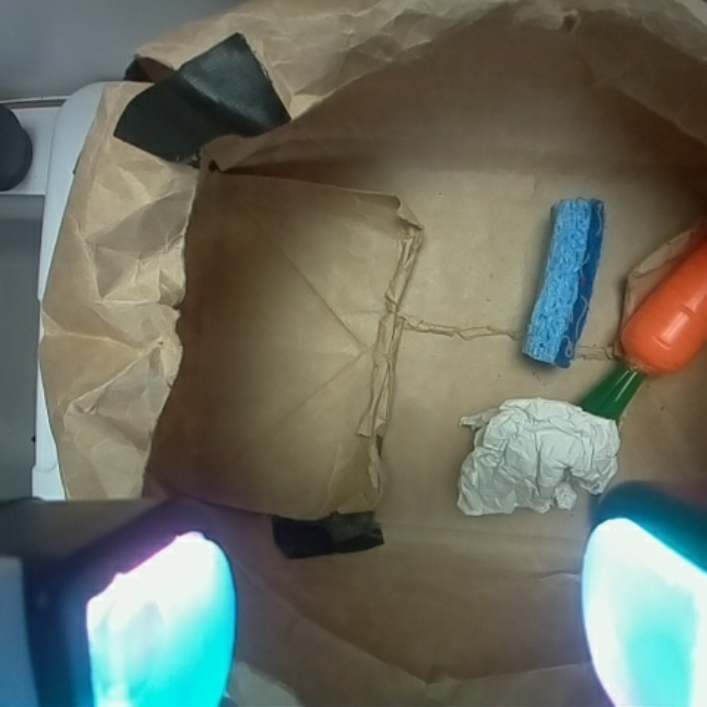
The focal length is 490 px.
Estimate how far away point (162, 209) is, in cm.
11.2
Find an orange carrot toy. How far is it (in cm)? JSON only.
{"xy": [700, 286], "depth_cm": 18.7}
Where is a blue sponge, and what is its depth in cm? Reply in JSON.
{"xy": [563, 280], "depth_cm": 19.1}
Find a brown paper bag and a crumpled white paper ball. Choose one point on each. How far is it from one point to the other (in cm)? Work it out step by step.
Brown paper bag: at (115, 295), depth: about 11.8 cm
Crumpled white paper ball: at (539, 457), depth: about 18.0 cm
Difference in the image plane: about 13.5 cm
Depth difference = 18.0 - 11.8 = 6.2 cm
Total distance = sqrt(difference in the image plane^2 + depth difference^2) = sqrt(13.5^2 + 6.2^2) = 14.9 cm
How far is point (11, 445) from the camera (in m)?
0.311
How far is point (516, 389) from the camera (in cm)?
22.1
